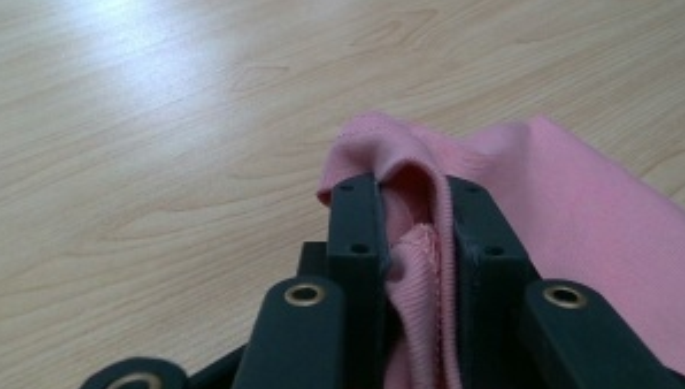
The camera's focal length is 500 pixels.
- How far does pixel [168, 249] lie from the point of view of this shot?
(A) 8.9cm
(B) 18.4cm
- B
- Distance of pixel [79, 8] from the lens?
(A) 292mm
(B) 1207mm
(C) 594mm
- A
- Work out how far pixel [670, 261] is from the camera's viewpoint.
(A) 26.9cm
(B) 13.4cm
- B
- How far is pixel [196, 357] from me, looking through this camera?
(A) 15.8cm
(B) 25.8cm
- A
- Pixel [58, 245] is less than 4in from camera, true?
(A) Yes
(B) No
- B
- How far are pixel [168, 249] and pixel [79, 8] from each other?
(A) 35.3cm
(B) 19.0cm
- B
